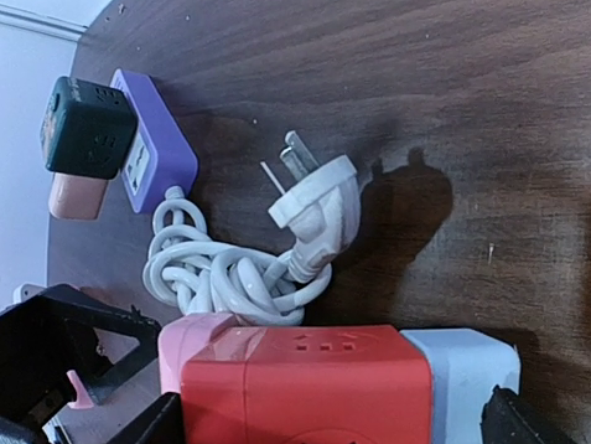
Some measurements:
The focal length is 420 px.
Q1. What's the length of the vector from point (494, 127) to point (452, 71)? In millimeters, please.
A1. around 29 mm

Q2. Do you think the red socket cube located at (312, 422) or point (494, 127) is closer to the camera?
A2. the red socket cube located at (312, 422)

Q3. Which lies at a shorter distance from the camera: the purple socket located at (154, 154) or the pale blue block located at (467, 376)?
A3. the pale blue block

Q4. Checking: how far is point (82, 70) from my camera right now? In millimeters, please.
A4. around 592 mm

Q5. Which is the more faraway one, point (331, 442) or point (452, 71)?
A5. point (452, 71)

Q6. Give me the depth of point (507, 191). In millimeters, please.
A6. around 129 mm

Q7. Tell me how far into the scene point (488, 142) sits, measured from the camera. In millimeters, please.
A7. around 134 mm

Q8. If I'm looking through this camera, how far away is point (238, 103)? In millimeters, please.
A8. around 245 mm

